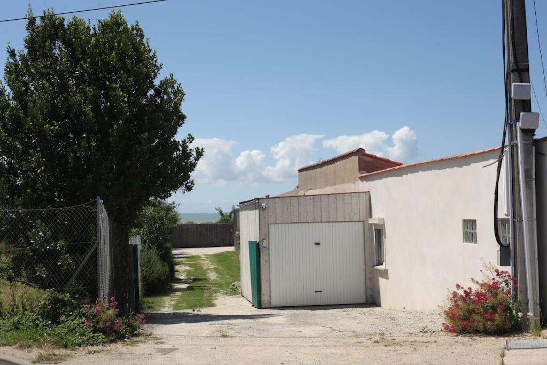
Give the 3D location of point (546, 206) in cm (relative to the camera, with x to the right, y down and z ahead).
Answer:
(425, 38, 911)

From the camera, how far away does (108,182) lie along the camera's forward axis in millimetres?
12102

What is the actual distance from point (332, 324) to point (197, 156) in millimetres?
4924

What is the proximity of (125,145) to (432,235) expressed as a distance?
6974 mm

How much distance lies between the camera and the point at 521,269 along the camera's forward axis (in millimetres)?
9148

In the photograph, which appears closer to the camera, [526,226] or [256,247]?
[526,226]

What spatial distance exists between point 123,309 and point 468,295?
712 cm

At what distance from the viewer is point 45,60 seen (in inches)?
485

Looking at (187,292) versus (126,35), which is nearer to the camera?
(126,35)

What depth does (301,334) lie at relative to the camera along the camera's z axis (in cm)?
1073

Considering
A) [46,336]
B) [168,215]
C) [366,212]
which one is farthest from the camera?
[168,215]

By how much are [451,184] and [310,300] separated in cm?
608

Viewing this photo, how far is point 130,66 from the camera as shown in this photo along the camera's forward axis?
41.0 feet

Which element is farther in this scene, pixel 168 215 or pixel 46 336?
pixel 168 215

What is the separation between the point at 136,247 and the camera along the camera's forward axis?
1495 cm

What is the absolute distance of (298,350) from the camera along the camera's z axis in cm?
864

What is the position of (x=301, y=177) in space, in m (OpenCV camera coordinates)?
(1.05, -0.20, 22.27)

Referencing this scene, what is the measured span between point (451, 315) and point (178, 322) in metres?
5.77

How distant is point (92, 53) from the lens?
12516 millimetres

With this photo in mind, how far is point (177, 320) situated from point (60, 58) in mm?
6175

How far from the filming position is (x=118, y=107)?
12305 millimetres

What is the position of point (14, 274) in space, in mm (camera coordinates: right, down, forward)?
(-5011, 1775, 11281)

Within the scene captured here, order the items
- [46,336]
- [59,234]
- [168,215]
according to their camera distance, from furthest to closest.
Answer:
[168,215] > [59,234] > [46,336]
